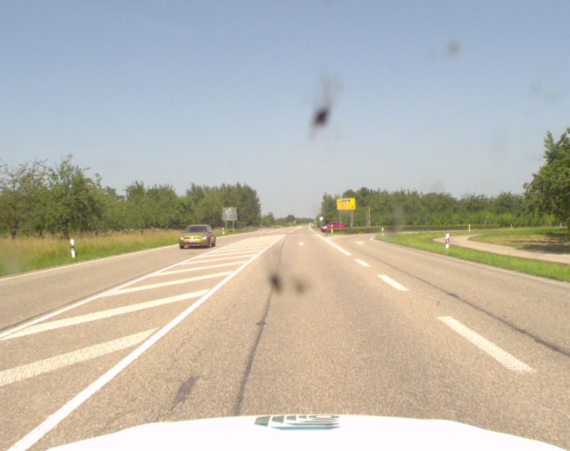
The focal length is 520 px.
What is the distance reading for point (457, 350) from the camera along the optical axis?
598 cm

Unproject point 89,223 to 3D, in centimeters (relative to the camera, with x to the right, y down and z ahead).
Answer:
(-1906, -21, 5088)

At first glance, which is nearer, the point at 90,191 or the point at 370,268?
the point at 370,268

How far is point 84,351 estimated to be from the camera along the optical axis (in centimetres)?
628

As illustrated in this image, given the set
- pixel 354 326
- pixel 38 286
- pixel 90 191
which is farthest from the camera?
pixel 90 191

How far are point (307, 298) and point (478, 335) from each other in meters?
3.99

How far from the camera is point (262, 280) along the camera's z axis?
1346cm

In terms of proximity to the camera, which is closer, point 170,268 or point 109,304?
point 109,304

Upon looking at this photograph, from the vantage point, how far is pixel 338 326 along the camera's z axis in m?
7.39

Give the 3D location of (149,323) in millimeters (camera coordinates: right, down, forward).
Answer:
(-2051, 1459, 7924)

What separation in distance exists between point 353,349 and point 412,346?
0.76 metres

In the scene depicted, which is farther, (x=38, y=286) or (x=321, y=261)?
(x=321, y=261)

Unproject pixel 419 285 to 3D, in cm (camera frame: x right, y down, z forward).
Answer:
(307, 135, 1184)

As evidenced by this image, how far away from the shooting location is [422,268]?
16000mm

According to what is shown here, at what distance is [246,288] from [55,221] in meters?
34.9

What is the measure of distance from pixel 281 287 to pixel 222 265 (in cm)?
668

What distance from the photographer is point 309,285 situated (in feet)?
40.1

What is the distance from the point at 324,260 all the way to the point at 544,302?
10953 mm

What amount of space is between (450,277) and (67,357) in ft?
32.7

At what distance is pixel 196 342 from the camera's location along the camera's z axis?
6627 millimetres

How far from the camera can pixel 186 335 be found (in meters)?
7.00

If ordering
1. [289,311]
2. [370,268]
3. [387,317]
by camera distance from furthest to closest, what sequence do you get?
[370,268], [289,311], [387,317]

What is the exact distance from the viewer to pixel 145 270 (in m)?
17.0
